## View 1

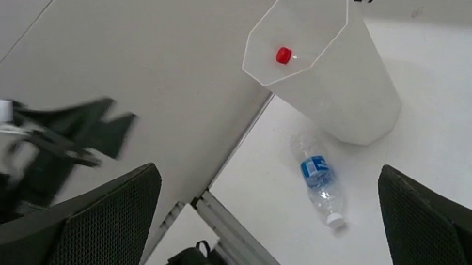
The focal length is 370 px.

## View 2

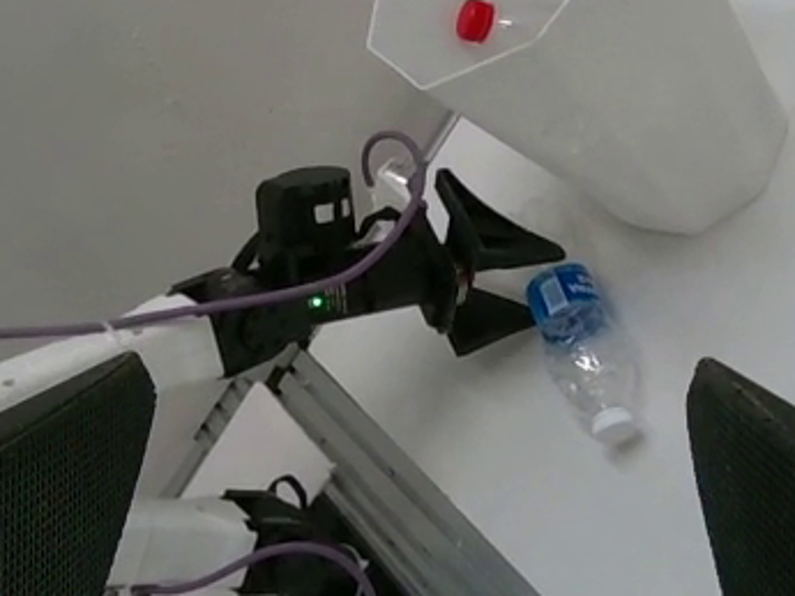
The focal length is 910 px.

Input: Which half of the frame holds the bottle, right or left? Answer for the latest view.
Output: right
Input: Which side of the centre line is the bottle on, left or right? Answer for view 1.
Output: right
